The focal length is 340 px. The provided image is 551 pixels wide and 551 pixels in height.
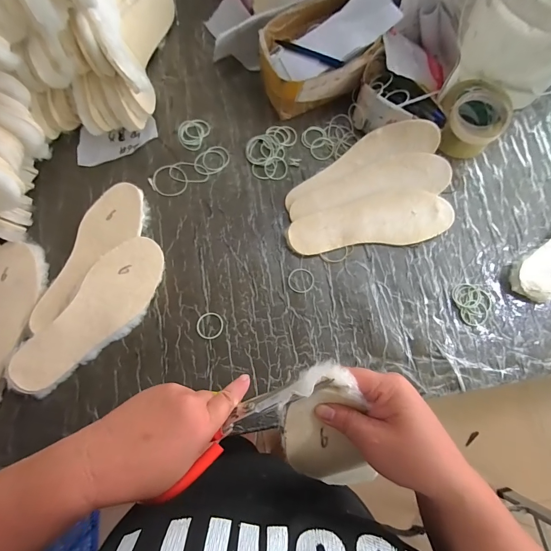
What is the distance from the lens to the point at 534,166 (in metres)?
0.611

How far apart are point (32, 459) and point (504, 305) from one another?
62.4 centimetres

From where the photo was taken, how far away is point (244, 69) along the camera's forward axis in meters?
0.659

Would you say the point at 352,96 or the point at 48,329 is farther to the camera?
the point at 352,96

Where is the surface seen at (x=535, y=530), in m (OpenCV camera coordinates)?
(0.796, 0.781, 0.981)

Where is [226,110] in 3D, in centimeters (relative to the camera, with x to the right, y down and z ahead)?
(-8.9, -29.9, 63.8)

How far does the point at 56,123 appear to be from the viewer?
1.907 ft

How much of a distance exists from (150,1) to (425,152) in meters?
0.539

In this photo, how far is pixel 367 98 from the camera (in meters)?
0.583

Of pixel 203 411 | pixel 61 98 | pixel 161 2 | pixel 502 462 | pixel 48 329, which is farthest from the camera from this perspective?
pixel 502 462

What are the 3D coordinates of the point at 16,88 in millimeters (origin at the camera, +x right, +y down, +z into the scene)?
(-355, -254, 475)

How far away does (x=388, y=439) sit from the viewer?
0.236 meters

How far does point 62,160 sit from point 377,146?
0.551 metres

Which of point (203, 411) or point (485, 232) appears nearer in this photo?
point (203, 411)

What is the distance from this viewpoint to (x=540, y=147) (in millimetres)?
620

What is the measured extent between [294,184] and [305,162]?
4.5cm

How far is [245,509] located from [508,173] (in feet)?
2.172

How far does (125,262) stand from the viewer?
0.522 meters

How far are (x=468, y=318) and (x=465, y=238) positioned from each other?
13.9 cm

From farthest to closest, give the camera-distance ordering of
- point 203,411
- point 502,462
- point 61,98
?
point 502,462
point 61,98
point 203,411

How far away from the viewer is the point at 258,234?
0.576 metres

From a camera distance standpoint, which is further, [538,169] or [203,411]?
[538,169]

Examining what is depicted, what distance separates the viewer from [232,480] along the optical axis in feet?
0.967
